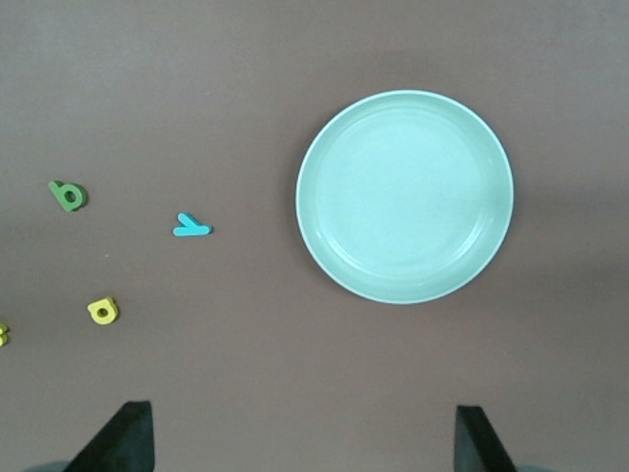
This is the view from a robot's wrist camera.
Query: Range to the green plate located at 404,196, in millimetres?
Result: 485 millimetres.
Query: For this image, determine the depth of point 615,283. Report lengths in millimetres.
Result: 499 millimetres.
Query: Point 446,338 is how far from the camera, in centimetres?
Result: 52.4 centimetres.
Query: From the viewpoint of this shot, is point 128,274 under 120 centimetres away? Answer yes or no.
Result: Yes.
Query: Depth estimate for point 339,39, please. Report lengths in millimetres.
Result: 458 millimetres.
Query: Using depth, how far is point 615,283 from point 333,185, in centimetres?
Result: 30.0 centimetres.
